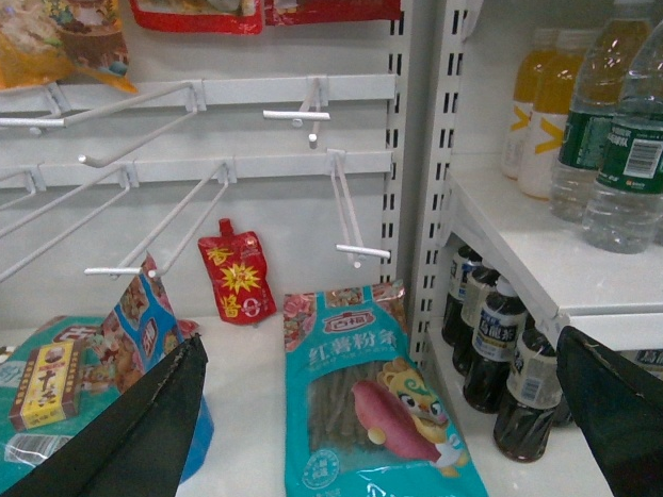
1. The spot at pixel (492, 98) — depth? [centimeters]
58.4 cm.
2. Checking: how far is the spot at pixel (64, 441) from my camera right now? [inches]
17.6 in.
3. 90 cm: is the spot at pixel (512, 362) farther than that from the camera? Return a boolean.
False
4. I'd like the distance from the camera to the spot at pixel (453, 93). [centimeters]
58.1 cm.
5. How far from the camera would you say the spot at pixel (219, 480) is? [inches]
17.8 in.
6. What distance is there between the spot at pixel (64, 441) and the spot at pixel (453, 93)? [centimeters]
62.4 cm.
